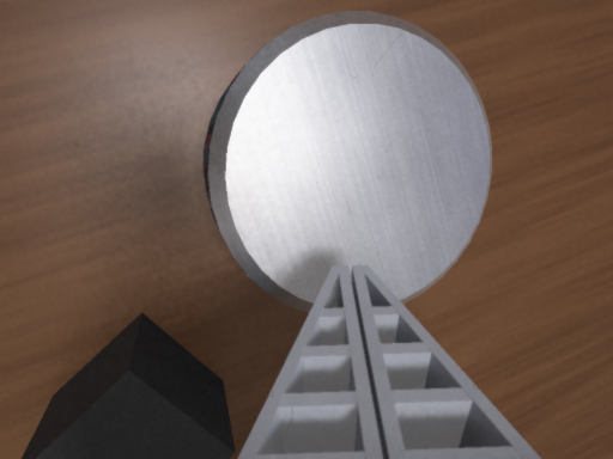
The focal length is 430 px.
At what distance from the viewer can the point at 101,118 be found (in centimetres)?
12.8

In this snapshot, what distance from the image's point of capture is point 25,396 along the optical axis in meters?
0.137

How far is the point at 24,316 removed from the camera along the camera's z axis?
0.132 m

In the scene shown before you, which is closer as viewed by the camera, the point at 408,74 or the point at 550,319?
the point at 408,74

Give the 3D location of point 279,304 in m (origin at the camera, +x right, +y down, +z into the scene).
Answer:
(-0.010, 0.027, 0.155)

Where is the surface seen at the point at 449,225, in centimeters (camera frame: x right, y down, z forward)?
(4.2, -0.1, 12.7)

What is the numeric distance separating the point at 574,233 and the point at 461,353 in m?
0.071

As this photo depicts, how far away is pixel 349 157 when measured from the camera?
114mm

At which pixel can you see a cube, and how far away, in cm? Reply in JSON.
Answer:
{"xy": [138, 404], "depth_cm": 10.8}

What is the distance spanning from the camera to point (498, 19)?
15.7 cm

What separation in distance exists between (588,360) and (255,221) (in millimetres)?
185

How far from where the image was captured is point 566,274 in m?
0.189

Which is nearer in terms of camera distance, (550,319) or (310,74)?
(310,74)

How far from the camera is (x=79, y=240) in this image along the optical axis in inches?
5.21

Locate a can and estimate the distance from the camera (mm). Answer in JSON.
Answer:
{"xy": [349, 157], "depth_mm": 114}

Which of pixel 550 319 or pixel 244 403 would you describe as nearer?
pixel 244 403

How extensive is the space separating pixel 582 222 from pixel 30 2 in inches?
8.45

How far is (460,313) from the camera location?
0.178 m

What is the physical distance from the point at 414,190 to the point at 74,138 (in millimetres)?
100
